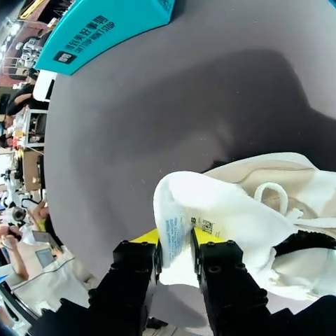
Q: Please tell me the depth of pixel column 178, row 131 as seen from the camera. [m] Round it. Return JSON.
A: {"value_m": 0.17}
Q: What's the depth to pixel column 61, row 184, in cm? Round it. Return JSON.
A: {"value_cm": 36}
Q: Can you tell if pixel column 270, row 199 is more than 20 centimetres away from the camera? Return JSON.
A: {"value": false}
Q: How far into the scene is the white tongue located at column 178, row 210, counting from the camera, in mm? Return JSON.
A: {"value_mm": 107}
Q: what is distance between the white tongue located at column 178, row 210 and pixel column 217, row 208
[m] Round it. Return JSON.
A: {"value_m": 0.03}
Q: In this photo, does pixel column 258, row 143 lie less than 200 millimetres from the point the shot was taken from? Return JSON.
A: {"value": true}
